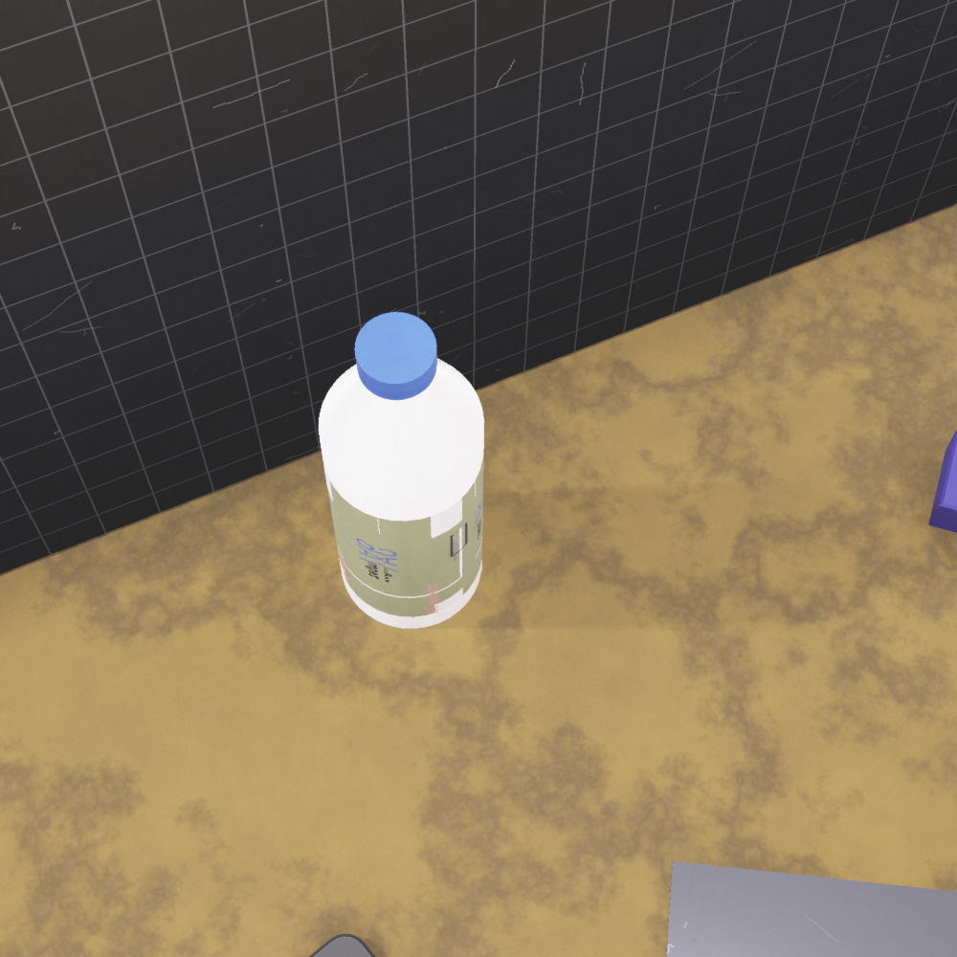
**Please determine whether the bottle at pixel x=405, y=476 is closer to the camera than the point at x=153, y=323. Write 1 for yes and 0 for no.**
1

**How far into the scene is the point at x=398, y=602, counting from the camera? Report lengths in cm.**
82.9cm

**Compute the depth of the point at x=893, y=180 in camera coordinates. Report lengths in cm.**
116.7cm

